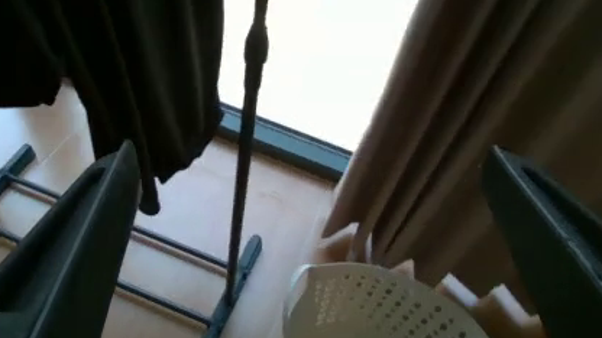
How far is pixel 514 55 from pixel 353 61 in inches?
25.06

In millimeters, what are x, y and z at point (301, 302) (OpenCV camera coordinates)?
(1, 270, 927)

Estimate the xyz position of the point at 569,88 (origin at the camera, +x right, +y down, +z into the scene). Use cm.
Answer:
(45.9, -13.7, 82.1)

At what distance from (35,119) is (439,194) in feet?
4.005

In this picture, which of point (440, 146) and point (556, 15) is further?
point (440, 146)

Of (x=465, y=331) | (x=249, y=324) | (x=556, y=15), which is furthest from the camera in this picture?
(x=249, y=324)

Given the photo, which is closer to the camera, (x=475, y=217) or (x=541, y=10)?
(x=541, y=10)

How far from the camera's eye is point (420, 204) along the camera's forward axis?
1.121 m

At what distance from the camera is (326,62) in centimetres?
144.8

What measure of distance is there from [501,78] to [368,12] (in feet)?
1.743

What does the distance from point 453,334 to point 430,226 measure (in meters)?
0.280

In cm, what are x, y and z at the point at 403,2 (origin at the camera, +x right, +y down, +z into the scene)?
(26.1, -42.9, 122.4)

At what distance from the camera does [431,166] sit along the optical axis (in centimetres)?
102.5

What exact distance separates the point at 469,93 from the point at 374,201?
403 mm

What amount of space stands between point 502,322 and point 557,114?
2.180 feet

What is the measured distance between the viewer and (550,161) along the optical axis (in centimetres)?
92.4

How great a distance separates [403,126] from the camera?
101.9cm

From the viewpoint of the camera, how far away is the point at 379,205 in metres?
1.170

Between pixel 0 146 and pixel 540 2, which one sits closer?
pixel 540 2

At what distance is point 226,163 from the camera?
1.448 metres

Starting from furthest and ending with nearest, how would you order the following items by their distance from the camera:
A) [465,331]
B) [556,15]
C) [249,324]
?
[249,324] > [465,331] > [556,15]

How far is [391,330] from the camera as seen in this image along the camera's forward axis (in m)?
1.102

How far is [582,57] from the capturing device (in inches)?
31.09
